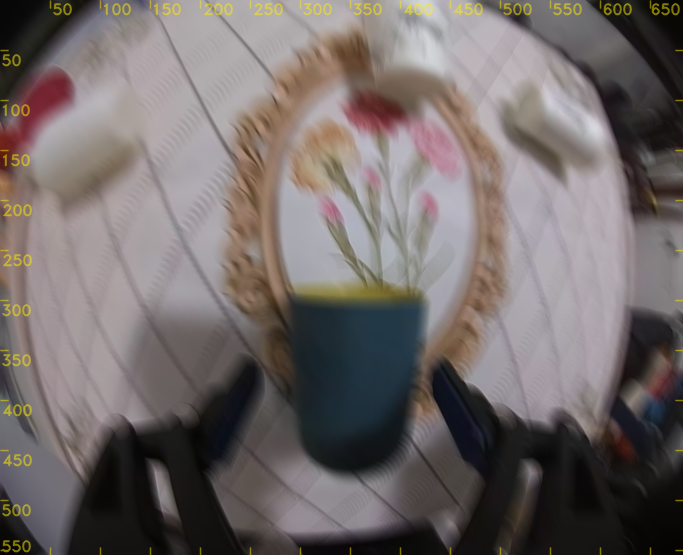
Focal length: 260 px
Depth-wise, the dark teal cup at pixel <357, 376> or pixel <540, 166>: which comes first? The dark teal cup at pixel <357, 376>.
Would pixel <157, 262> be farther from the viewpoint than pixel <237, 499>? No.
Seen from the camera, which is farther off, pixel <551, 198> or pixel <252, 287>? Pixel <551, 198>.
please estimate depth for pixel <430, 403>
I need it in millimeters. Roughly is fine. About 188 mm.
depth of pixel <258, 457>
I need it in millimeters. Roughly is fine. About 174 mm.
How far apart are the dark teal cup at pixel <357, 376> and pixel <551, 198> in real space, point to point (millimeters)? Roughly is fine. About 253 mm.
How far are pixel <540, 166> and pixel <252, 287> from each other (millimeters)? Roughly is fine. About 282 mm.
